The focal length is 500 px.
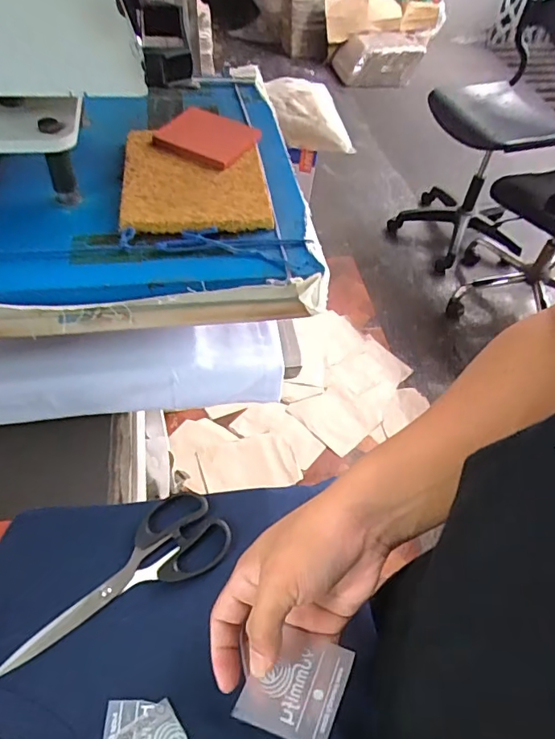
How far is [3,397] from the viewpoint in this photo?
50.9 cm

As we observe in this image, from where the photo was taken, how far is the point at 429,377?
1.78 m

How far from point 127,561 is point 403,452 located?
8.95 inches

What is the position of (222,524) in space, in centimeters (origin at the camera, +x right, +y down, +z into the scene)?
(-4.5, 12.7, 40.4)

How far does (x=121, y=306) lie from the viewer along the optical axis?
42.1 centimetres

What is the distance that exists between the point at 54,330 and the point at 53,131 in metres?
0.17

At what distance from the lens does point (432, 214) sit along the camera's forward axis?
7.470ft

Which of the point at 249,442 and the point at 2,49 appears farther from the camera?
the point at 249,442

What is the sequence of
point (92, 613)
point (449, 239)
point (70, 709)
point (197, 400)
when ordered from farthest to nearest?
point (449, 239), point (197, 400), point (92, 613), point (70, 709)

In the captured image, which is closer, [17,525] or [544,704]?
[544,704]

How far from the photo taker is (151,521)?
40.2 centimetres

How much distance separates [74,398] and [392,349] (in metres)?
1.49

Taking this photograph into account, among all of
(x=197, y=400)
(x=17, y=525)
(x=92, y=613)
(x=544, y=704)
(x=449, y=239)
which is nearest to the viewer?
(x=544, y=704)

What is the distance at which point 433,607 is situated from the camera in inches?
10.56

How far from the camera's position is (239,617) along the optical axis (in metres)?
0.32

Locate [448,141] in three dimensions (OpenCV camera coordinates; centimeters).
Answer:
(69.9, -92.8, 210.8)

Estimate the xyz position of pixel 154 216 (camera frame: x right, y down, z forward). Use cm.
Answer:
(-11.0, -13.7, 46.0)

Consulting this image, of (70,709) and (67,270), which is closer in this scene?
(70,709)

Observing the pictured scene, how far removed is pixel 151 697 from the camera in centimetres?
33.0

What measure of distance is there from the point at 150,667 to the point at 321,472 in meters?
1.16

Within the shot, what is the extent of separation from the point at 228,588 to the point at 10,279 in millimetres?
294

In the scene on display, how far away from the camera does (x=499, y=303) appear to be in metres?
2.17

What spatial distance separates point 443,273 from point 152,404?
6.375ft
